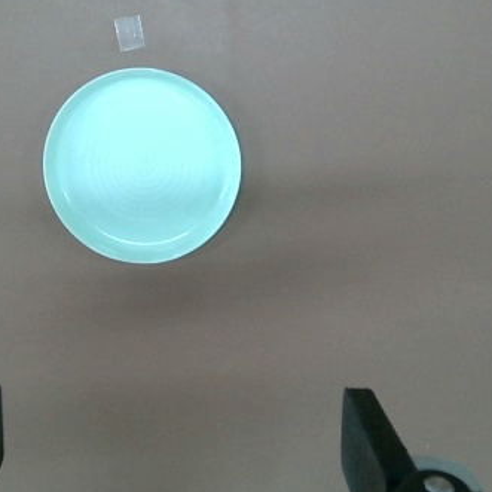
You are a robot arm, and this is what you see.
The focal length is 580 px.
Distance from the fingertips to the plate at (140, 152): 0.40 m.
